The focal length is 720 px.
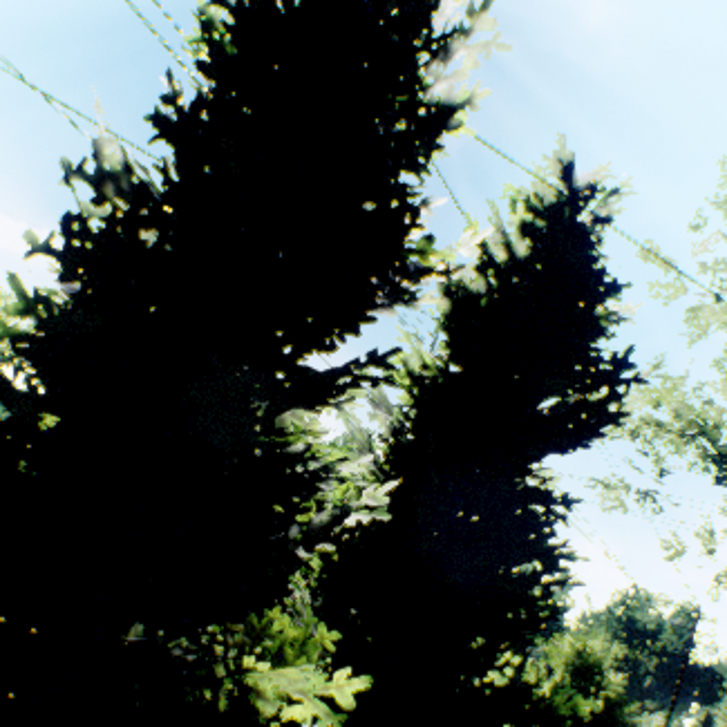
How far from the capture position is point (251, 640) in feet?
21.9

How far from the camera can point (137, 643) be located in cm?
651

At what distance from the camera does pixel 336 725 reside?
241 inches

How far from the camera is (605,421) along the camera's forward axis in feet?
35.4

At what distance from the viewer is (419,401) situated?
1075cm

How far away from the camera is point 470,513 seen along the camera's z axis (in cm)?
1099

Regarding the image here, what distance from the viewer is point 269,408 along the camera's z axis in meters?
5.38

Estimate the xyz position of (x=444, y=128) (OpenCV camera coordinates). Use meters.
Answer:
(0.80, -2.30, 7.68)

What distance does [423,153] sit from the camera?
786cm

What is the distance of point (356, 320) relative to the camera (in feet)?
21.3

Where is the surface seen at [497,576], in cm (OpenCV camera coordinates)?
(187, 302, 979)
